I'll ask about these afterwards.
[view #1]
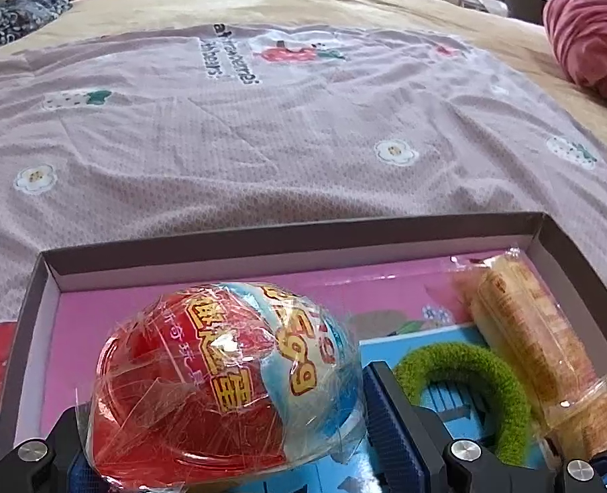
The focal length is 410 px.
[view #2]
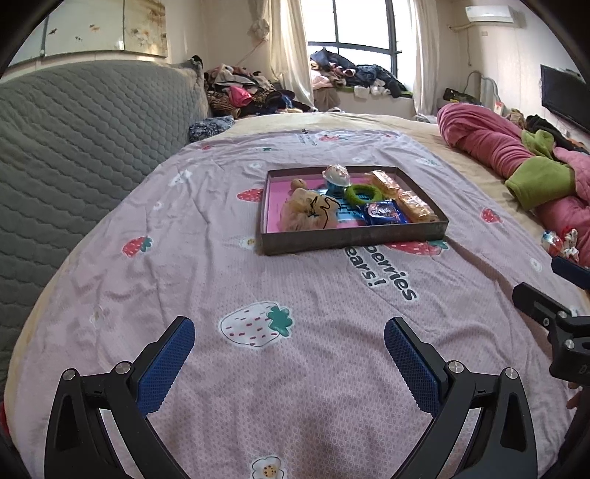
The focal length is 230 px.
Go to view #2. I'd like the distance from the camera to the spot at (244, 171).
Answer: 53.8 cm.
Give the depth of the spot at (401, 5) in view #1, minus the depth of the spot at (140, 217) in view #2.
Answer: 58.1 cm.
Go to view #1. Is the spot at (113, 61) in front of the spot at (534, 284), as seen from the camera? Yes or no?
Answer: No.
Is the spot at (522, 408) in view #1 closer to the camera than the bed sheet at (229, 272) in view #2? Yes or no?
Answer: Yes.
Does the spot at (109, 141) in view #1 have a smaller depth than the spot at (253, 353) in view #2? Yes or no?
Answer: No.
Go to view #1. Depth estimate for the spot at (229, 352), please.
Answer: 7.9 cm.
